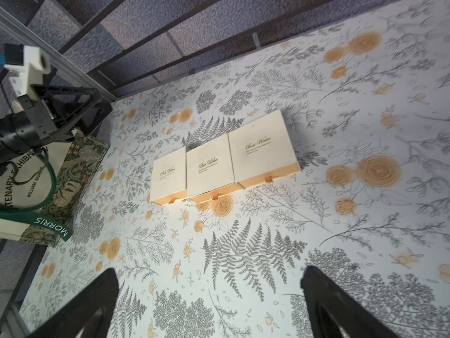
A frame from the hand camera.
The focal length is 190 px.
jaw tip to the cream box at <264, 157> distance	8.3 inches
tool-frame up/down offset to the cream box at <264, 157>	down: 0.9 inches
